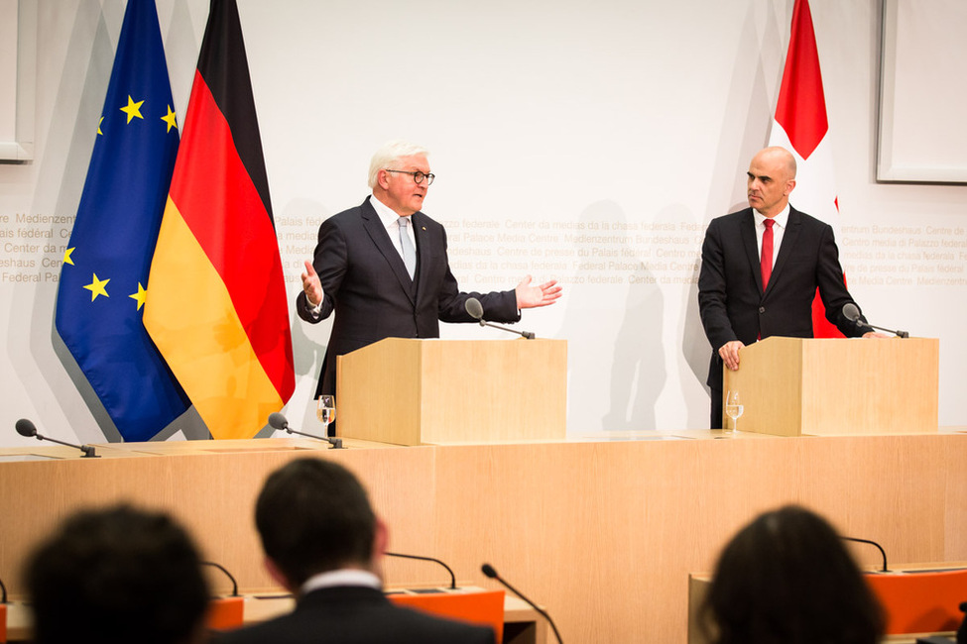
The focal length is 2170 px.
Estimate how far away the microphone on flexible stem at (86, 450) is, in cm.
630.1
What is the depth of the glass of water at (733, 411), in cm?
821.1
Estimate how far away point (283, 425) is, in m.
6.71
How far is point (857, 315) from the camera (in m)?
8.19
